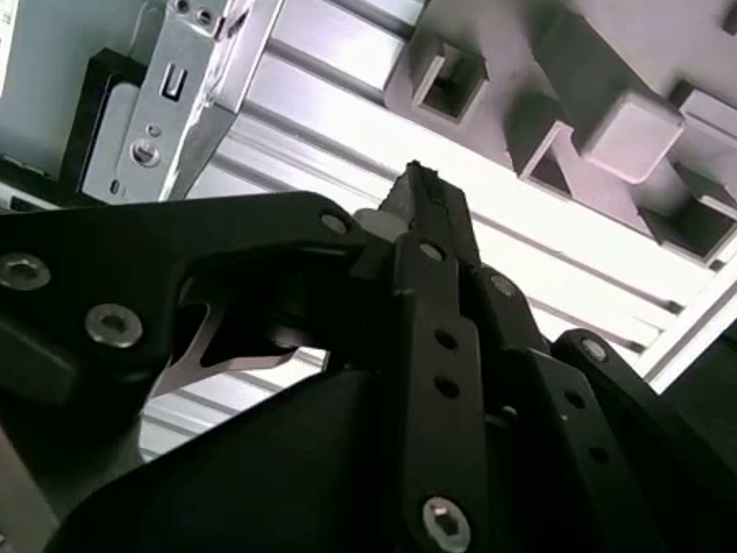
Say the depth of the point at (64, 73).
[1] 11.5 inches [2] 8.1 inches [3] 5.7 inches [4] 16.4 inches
2
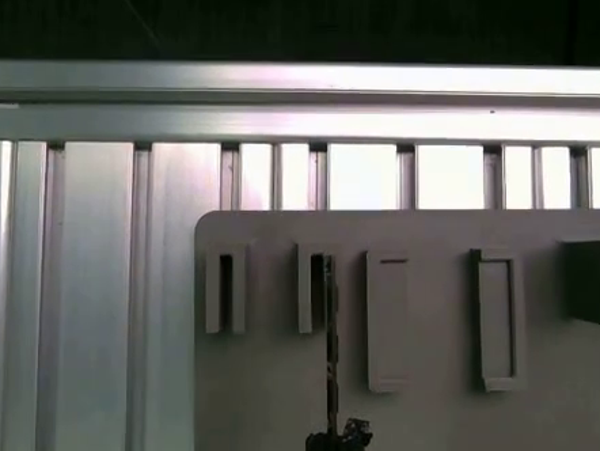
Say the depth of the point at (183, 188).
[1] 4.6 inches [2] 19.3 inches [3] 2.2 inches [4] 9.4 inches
4
